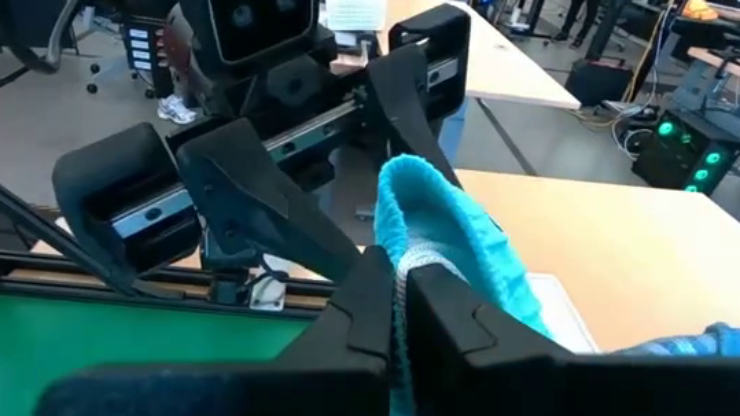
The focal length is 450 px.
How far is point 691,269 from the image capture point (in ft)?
3.071

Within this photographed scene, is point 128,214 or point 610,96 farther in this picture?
point 610,96

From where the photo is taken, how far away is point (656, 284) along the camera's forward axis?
87.6cm

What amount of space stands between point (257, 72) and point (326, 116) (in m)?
0.036

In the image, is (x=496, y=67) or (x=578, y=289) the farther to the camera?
(x=496, y=67)

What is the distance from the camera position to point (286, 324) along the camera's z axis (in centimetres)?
69.9

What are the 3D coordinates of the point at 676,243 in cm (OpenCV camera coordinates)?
(67.3, 7.8, 101.1)

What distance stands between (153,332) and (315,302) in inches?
9.85

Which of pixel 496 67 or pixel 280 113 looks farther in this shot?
pixel 496 67

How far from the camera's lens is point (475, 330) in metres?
0.067

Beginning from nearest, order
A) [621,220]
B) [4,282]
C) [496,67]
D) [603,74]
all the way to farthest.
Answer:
[4,282] < [621,220] < [496,67] < [603,74]

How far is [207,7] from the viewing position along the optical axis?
161mm

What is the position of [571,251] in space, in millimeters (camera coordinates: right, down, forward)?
(404, 88, 916)

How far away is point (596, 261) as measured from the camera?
904 millimetres

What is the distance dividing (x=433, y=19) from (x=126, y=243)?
6.79 inches

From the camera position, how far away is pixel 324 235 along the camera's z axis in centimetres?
17.4

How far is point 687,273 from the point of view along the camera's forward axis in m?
0.924

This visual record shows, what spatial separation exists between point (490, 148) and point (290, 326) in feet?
9.702

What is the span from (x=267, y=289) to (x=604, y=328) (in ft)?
1.833

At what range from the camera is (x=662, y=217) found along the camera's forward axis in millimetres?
1101

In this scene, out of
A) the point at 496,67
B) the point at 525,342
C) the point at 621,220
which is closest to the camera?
the point at 525,342

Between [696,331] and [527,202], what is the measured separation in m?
0.395

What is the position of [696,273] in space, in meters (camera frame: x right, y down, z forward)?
(0.658, 0.133, 0.930)
